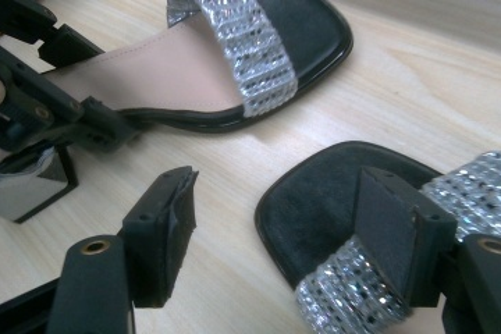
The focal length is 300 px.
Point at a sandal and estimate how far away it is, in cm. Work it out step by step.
Pixel: (187, 86)
Edges: (70, 66), (334, 66)
Apparent size = 334 - 70 = 264 px
True size ≈ 15.4 cm
Distance = focal length · true size / apparent size = 300 · 15.4 / 264 = 17.5 cm
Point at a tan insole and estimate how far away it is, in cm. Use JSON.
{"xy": [169, 73], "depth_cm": 18.6}
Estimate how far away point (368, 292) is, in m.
0.103
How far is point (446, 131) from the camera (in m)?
0.151
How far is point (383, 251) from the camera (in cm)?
8.2
